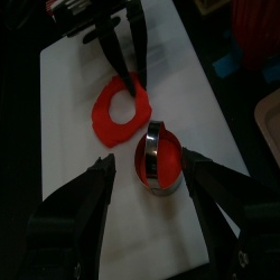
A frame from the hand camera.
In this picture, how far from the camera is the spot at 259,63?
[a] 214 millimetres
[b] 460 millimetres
a
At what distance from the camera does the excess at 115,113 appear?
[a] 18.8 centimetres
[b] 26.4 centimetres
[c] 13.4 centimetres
b
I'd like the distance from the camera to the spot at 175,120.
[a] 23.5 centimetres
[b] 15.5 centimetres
a
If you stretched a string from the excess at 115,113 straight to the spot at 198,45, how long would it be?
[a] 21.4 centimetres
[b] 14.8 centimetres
b
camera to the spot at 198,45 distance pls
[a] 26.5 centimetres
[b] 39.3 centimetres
a
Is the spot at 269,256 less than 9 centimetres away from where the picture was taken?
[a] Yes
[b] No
a
